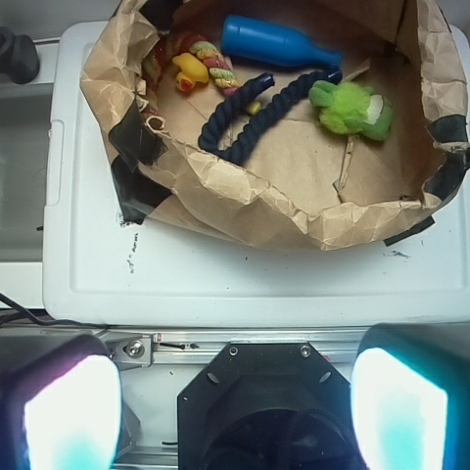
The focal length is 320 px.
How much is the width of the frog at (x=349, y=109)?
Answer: Something like 4.7 centimeters.
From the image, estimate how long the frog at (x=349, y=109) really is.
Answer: It's about 7.1 centimeters long.
